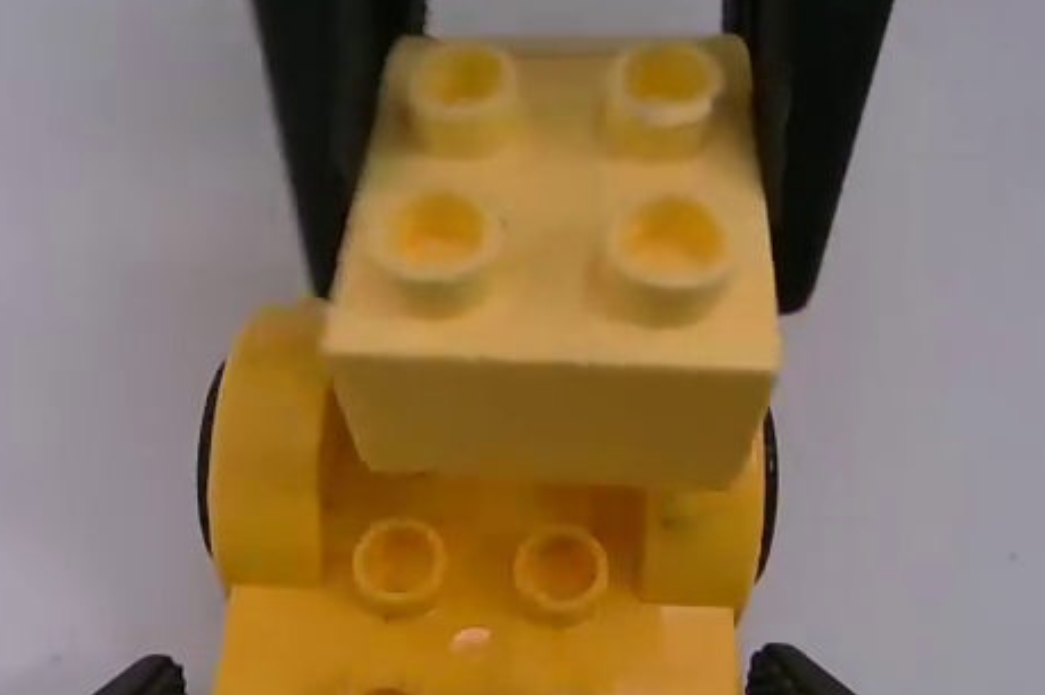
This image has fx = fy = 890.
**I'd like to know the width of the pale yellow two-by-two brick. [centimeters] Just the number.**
3.2

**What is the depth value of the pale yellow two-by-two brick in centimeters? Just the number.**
6.2

